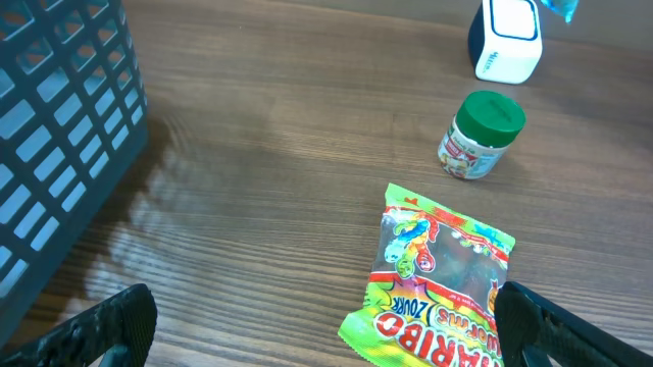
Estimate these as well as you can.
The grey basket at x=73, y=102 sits 11 inches from the gripper's fingertips.
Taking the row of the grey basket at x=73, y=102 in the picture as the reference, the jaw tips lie below it.
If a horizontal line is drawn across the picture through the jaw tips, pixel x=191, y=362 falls below it.
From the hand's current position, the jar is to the right.
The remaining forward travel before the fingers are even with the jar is 10 inches.
